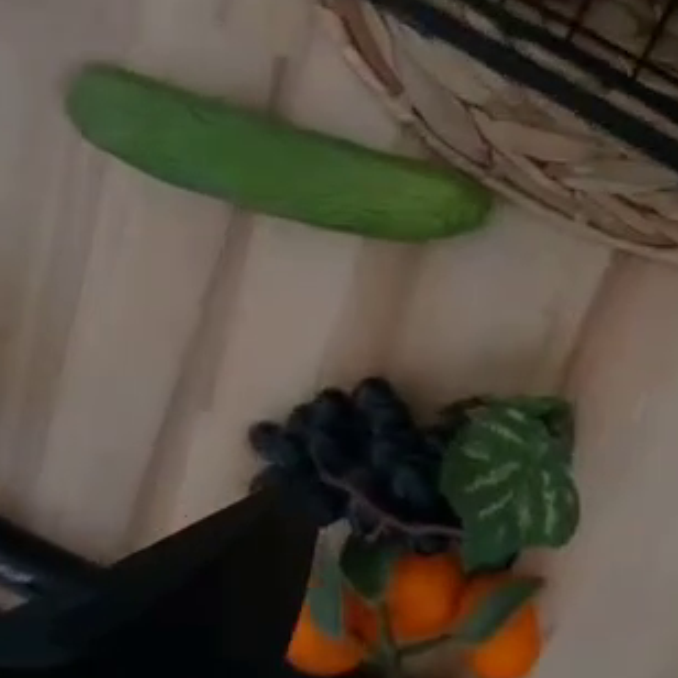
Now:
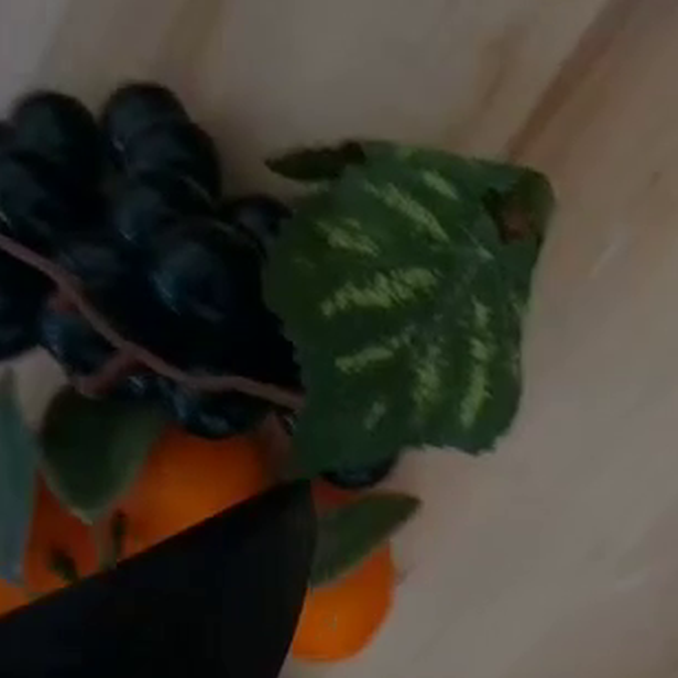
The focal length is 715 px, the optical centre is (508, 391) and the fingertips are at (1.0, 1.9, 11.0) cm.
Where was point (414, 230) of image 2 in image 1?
[506, 441]
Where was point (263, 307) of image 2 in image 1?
[439, 493]
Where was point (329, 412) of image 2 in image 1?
[478, 537]
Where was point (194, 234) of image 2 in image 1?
[405, 462]
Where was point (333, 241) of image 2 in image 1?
[469, 454]
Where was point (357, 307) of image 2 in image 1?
[483, 486]
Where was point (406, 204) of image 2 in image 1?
[500, 428]
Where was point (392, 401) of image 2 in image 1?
[508, 528]
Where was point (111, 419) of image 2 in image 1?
[379, 552]
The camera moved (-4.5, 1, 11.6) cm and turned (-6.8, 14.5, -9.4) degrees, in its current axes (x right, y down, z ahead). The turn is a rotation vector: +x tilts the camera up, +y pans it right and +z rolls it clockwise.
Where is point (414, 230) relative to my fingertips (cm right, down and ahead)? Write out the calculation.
Match in image 1: (506, 441)
Lens distortion: small
Without the rotation = (506, 441) rotated by (6.8, -14.5, 9.4) degrees = (320, 340)
Shift in y = 340 - 230 = 110 px
Pixels from centre = 340 - 391 = -51 px
Depth = (focal length * move down - pixels from centre * move ahead) / shift = (715 * 1 - (-51) * 11.6) / 110 = (715 - (-591.6)) / 110 = 1306.6 / 110 = 11.9 cm
Right of the camera = (x - centre x) * depth / focal length = (414 - 508) * 11.9 / 715 = -1.6 cm
Down from the camera = (y - centre y) * depth / focal length = (230 - 391) * 11.9 / 715 = -2.7 cm
From the fingertips = (right, down, depth) - fingertips = (-1.6, -2.7, 11.9) - (1.0, 1.9, 11.0) = (-2.6, -4.6, 0.9) cm
Between the fingers? no
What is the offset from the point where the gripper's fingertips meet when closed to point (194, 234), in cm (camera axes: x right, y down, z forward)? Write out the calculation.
Match in image 1: (405, 462)
Lens distortion: small
Without the rotation = (405, 462) rotated by (6.8, -14.5, 9.4) degrees = (206, 344)
Shift in y = 344 - 234 = 110 px
Pixels from centre = 344 - 391 = -47 px
Depth = (focal length * move down - pixels from centre * move ahead) / shift = (715 * 1 - (-47) * 11.6) / 110 = (715 - (-545.2)) / 110 = 1260.2 / 110 = 11.5 cm
Right of the camera = (x - centre x) * depth / focal length = (194 - 508) * 11.5 / 715 = -5.1 cm
Down from the camera = (y - centre y) * depth / focal length = (234 - 391) * 11.5 / 715 = -2.5 cm
From the fingertips = (right, down, depth) - fingertips = (-5.1, -2.5, 11.5) - (1.0, 1.9, 11.0) = (-6.1, -4.4, 0.5) cm
Between the fingers? no
